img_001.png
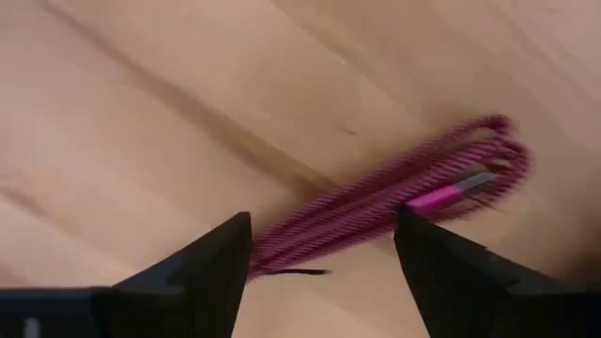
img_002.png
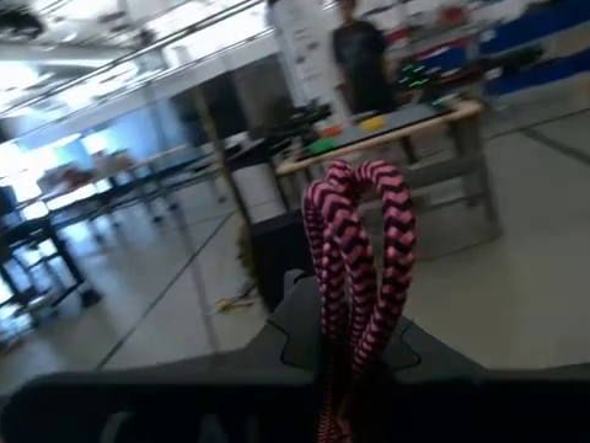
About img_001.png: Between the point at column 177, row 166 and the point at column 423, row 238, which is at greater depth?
The point at column 177, row 166 is more distant.

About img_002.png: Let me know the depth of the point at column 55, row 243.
372.6 centimetres, roughly.

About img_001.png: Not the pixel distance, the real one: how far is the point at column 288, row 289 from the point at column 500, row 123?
Straight line: 11.9 centimetres.

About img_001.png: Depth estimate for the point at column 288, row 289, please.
Roughly 15.2 centimetres.

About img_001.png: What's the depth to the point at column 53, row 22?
11.4 centimetres from the camera.

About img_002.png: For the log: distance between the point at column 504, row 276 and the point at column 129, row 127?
Estimated: 406.7 centimetres.

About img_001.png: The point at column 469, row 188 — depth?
Its depth is about 11.9 centimetres.

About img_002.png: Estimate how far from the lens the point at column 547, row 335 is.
Estimated at 169.8 centimetres.

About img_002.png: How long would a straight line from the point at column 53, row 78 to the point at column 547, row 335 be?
approx 503.5 centimetres

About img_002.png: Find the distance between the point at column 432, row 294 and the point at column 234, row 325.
About 124.2 centimetres.

